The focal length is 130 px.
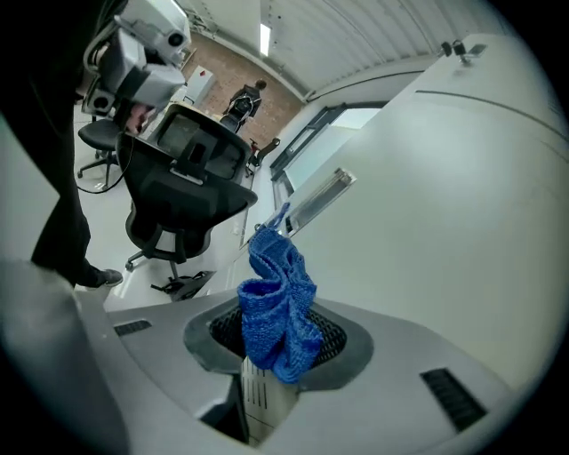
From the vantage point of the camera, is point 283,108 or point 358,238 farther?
point 283,108

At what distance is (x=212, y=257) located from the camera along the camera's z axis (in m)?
1.240

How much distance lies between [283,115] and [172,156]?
13.861 feet

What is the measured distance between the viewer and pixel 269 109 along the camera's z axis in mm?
3143

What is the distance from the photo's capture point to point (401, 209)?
0.080 m

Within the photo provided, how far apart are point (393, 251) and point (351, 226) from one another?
0.042 m

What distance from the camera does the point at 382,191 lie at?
3.88 inches

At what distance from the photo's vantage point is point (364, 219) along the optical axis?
102mm

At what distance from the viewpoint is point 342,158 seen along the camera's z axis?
164 mm

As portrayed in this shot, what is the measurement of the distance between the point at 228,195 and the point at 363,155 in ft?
1.320

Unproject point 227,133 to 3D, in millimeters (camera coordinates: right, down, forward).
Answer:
(-145, -235, 300)

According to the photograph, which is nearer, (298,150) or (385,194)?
(385,194)

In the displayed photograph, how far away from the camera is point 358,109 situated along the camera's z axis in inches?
64.33

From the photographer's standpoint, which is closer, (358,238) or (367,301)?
(367,301)

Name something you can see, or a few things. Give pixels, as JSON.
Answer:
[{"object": "cloth", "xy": [277, 307]}, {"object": "door", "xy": [427, 222]}]

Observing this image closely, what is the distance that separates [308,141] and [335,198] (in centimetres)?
279.6

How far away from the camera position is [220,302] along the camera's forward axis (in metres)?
0.068

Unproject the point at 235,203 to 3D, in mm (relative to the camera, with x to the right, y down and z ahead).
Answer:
(-176, -76, 481)
